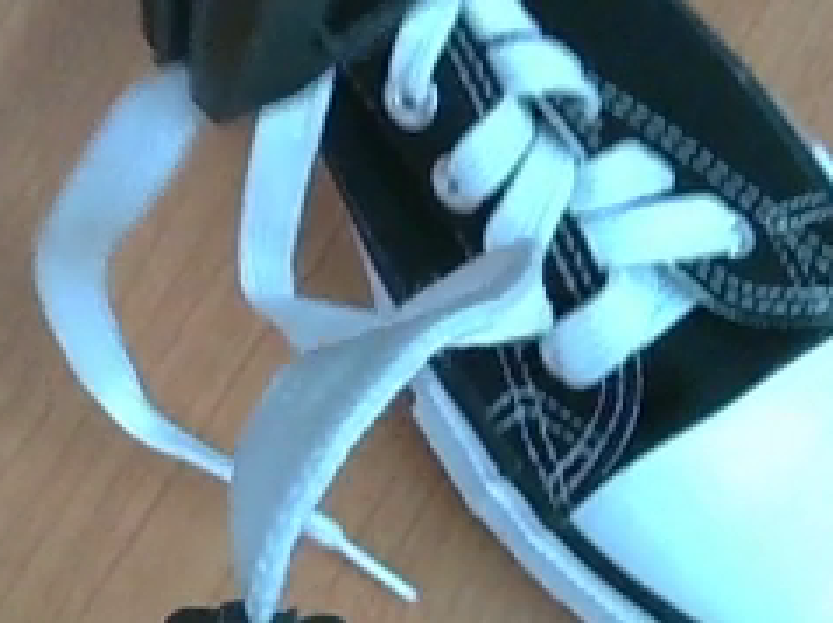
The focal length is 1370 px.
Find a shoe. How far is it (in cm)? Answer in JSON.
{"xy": [719, 442], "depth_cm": 22.1}
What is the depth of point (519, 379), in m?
0.233
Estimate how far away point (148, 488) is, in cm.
26.4
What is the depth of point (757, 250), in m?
0.230
